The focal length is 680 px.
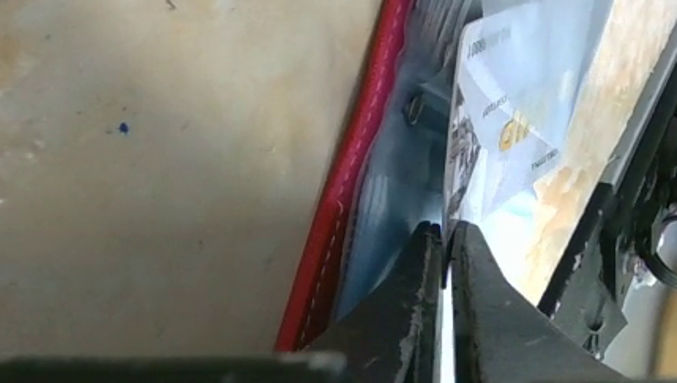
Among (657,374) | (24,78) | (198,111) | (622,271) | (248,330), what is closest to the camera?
(24,78)

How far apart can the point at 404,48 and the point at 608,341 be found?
283 mm

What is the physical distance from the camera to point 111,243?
9.2cm

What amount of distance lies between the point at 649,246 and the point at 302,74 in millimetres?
302

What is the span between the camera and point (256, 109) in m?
0.107

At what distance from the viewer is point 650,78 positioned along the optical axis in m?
0.357

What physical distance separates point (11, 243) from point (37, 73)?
1.9 cm

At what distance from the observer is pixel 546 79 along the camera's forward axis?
0.554 ft

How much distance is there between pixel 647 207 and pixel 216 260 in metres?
0.307

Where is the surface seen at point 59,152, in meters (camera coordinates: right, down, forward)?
(-0.031, -0.005, 0.083)

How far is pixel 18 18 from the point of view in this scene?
0.245 feet

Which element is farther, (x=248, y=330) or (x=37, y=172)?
(x=248, y=330)

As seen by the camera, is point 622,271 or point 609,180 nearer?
point 609,180

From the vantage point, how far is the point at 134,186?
9.3 cm

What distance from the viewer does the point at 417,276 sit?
0.109 meters

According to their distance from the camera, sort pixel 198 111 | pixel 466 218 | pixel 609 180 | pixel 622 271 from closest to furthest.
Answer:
pixel 198 111, pixel 466 218, pixel 609 180, pixel 622 271

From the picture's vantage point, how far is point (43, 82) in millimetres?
79

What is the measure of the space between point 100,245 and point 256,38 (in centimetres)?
3.6

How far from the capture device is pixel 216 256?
109 millimetres

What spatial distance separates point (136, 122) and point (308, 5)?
35 mm

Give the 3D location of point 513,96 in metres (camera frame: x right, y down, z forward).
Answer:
(0.041, -0.022, 0.154)

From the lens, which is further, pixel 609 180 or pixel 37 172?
pixel 609 180

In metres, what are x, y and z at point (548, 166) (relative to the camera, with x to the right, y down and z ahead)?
(0.063, -0.007, 0.197)
